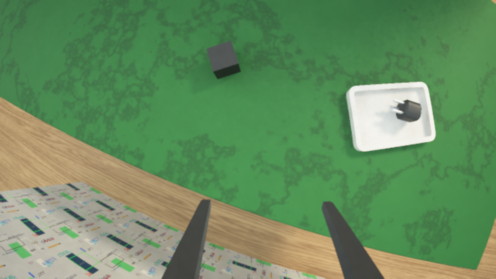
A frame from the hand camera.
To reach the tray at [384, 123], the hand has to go right.
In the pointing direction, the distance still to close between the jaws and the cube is 222 millimetres.
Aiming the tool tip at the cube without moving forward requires 36 millimetres to the left and 33 millimetres up.
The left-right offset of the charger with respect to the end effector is 186 millimetres to the right.
